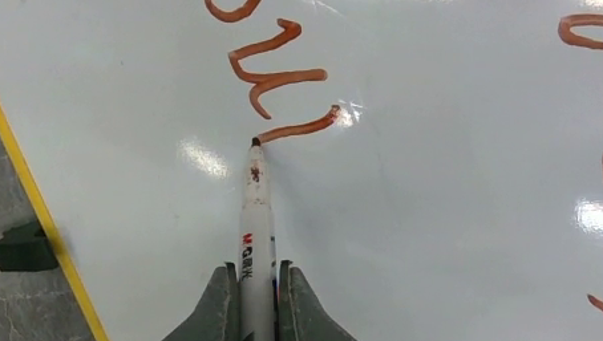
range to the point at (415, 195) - 179 mm.
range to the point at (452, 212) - 177 mm.
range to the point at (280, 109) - 182 mm.
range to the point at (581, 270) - 171 mm.
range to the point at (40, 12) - 194 mm.
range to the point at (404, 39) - 166 mm.
